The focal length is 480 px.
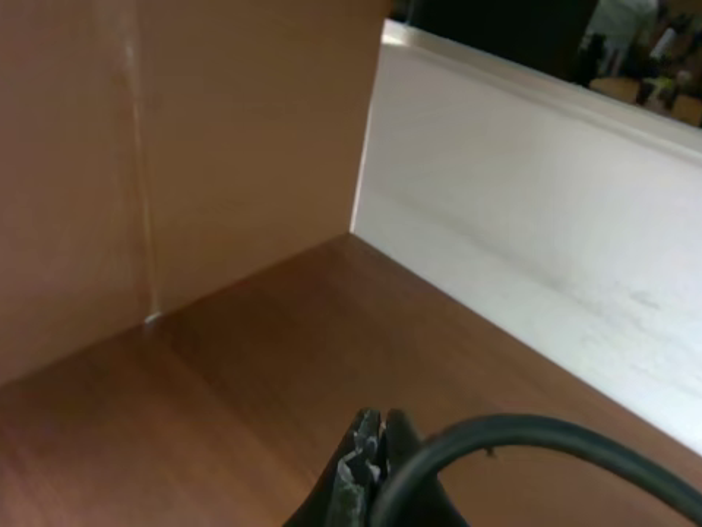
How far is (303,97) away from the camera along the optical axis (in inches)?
27.45

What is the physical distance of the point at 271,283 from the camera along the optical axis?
0.80 meters

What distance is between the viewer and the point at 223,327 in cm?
70.5

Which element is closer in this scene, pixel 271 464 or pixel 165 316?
pixel 271 464

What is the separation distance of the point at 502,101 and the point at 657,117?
20.2 cm

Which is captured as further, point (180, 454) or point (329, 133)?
point (329, 133)

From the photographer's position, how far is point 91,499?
49.2 cm

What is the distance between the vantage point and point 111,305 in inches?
25.10

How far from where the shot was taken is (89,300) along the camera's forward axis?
61.1 cm

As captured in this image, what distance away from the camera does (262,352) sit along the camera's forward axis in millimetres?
678

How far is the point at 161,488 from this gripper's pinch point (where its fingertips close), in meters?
0.50

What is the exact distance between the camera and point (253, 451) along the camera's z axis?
21.85 inches

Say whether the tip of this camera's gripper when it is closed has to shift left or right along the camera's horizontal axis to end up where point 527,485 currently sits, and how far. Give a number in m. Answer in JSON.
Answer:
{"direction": "right", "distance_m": 0.208}

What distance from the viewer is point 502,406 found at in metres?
0.65

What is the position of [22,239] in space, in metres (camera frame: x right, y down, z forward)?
(-0.336, -0.025, 0.515)

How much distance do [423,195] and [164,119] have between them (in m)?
0.43

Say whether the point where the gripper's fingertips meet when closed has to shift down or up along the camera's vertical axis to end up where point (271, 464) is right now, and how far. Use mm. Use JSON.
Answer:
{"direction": "down", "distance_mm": 193}

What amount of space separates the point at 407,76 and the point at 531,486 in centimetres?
62.1

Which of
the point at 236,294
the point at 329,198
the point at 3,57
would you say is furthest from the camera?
the point at 329,198

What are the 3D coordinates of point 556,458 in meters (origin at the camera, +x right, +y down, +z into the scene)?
(0.267, 0.254, 0.593)

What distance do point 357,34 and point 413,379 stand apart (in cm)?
51.8

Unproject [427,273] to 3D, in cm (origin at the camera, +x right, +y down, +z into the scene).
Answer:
(14.3, 1.7, 86.9)

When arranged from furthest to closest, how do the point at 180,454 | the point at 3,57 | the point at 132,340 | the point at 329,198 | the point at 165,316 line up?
the point at 329,198
the point at 165,316
the point at 132,340
the point at 180,454
the point at 3,57

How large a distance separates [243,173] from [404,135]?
0.931ft

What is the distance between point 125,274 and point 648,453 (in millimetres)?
739

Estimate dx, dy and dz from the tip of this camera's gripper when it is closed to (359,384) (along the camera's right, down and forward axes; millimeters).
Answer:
(5, 132, 559)

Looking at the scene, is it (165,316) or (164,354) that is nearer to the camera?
(164,354)
